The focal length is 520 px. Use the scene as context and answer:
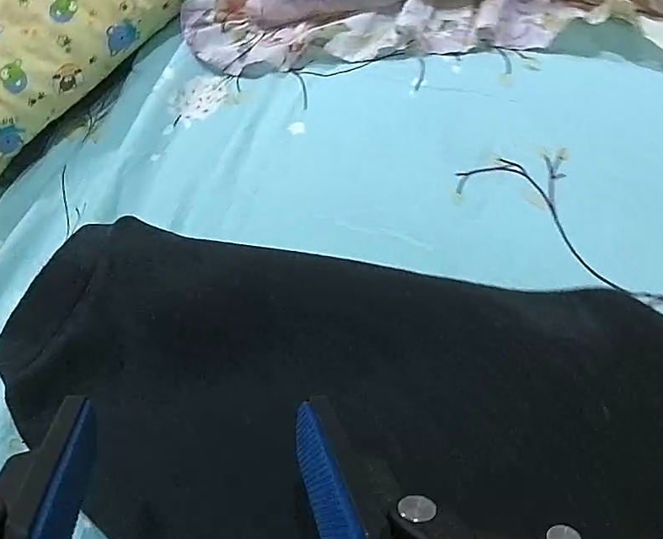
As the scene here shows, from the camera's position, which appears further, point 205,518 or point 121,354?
point 121,354

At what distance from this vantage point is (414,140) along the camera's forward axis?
274mm

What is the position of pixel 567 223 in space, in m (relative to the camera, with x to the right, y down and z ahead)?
(0.105, -0.020, 0.211)

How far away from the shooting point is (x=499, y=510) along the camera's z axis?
6.00 inches

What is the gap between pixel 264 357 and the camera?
0.209 m

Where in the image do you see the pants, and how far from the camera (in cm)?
[411, 393], 18.6 cm

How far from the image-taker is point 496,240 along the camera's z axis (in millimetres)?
222

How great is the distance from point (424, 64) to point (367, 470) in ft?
0.886

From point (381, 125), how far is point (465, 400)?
0.172 m

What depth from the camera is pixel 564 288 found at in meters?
0.197

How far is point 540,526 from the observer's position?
143 mm

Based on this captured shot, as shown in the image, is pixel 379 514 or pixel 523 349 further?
pixel 523 349

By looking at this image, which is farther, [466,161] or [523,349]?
[466,161]

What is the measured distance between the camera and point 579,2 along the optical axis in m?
0.260

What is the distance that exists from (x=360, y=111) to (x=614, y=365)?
0.208m

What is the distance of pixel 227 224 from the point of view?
29.6 centimetres

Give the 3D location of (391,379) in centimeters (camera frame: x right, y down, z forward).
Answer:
(2.3, 4.0, 19.1)
